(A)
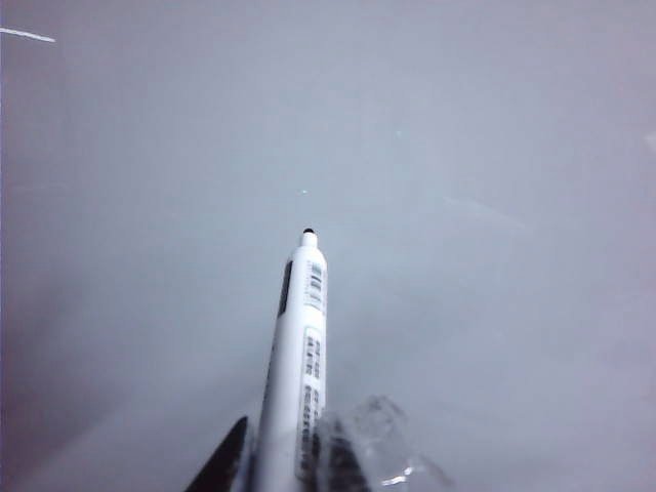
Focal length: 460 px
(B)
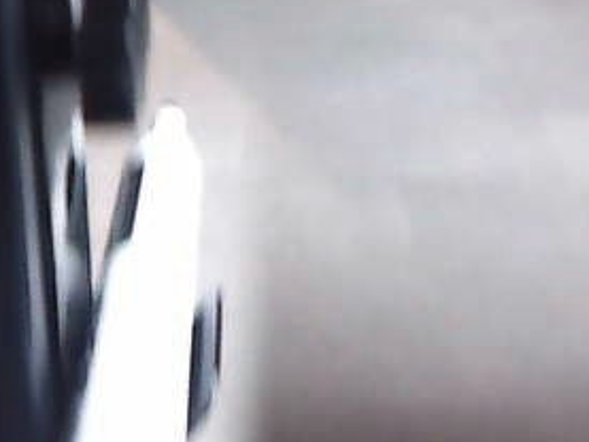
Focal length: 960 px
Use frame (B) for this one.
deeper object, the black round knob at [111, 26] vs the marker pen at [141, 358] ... the marker pen
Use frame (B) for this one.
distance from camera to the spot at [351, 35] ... 218.4cm
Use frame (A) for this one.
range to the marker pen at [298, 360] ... 11.9cm
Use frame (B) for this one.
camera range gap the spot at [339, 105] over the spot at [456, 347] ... 53.7cm
